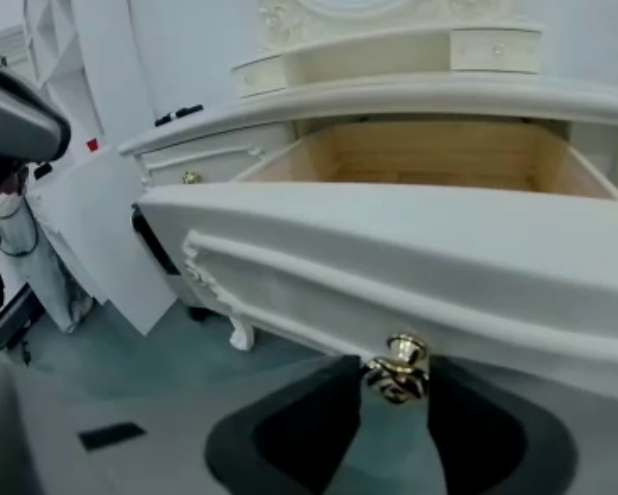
Which of the surface at [294, 264] or the surface at [397, 299] is the shorter distance from the camera? the surface at [397, 299]
Compare the depth of the surface at [216, 120] and the surface at [402, 230]; which is closer to the camera? the surface at [402, 230]
What is the depth value of the surface at [363, 220]? about 9.0 centimetres
what is distance of the surface at [328, 276] to the camera about 10.4 centimetres
Estimate how far the surface at [402, 230] lies from the surface at [255, 320] in the physical scene. about 10.5 centimetres
Estimate the distance between the camera and the surface at [255, 320]. about 15.1 centimetres
